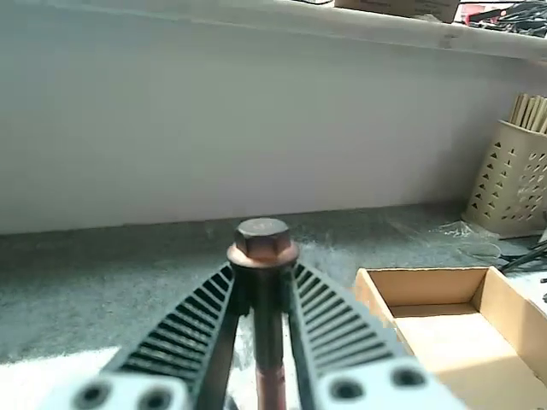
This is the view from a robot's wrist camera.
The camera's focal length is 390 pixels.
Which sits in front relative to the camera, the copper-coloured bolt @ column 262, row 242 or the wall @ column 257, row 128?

That's the copper-coloured bolt.

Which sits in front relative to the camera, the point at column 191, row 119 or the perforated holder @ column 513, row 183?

That's the point at column 191, row 119.

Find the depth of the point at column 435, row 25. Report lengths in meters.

Around 0.478 m.

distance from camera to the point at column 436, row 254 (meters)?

0.503 m.

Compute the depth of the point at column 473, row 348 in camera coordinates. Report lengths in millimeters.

It's roughly 360 mm from the lens.

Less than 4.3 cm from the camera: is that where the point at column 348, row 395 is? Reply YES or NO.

NO

